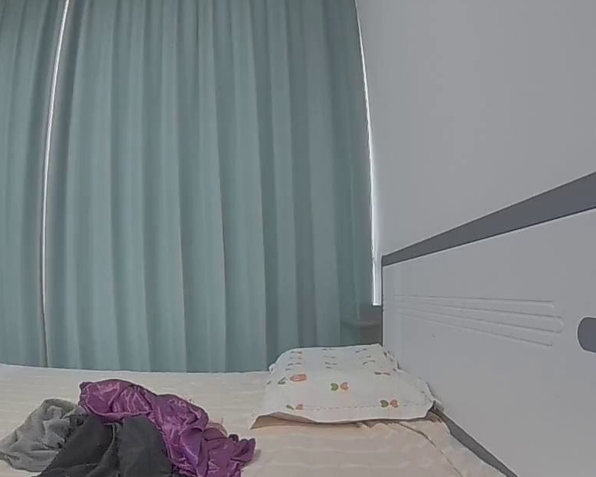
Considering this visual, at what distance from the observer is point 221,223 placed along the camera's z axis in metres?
1.927

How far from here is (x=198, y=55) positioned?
204.6 cm

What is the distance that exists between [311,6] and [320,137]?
2.542 feet

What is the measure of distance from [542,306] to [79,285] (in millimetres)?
2000

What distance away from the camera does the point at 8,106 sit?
2.002 metres

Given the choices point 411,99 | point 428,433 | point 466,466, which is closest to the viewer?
point 466,466

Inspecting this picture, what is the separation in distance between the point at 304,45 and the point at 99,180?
128.0 cm

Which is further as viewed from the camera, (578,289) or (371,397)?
(371,397)

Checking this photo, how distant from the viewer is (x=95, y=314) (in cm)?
185.2

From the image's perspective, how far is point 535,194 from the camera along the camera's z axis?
1.839 ft

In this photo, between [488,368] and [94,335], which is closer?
[488,368]

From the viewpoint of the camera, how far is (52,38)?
2059 mm

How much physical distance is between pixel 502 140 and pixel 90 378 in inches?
59.46

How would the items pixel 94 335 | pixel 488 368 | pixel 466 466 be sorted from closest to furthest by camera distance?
1. pixel 466 466
2. pixel 488 368
3. pixel 94 335

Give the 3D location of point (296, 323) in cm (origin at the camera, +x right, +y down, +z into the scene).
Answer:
(-0.5, 40.3, 189.5)

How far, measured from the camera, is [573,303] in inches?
17.92

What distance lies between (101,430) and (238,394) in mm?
604

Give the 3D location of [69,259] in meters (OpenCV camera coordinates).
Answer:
(-1.178, 0.081, 1.874)

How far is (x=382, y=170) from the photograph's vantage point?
1.723 metres

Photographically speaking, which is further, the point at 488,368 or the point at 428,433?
the point at 428,433

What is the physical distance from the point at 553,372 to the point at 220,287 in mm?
1584

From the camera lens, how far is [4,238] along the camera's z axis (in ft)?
6.208

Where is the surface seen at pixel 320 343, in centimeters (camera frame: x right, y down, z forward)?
(11.8, 50.7, 190.4)
